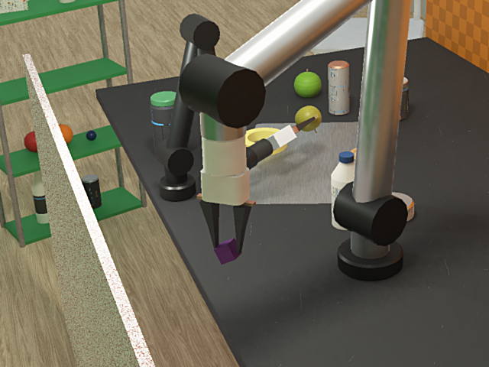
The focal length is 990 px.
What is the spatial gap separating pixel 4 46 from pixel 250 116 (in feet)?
14.992

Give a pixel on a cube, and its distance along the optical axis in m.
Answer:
(227, 251), 1.618 m

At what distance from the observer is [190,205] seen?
214.1cm

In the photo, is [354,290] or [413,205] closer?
[354,290]

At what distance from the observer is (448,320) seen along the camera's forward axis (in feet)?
5.562

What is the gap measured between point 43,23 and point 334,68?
4.047 m

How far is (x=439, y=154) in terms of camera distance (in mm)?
2306

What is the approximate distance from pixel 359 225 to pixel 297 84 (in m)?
0.931

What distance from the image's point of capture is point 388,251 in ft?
6.051

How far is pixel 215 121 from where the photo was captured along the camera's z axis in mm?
1516

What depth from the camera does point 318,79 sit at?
2652mm

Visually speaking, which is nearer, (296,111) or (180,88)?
(180,88)

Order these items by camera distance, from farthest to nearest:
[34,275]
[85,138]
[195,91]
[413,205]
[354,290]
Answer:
[85,138]
[34,275]
[413,205]
[354,290]
[195,91]

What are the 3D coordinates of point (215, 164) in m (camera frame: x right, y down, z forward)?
(-0.046, -0.030, 1.545)

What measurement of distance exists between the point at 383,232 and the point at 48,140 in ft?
3.081

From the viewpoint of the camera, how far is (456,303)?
68.51 inches

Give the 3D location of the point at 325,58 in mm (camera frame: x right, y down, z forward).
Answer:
(243, -373, 2961)

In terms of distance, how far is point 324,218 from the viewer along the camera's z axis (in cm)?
205.3
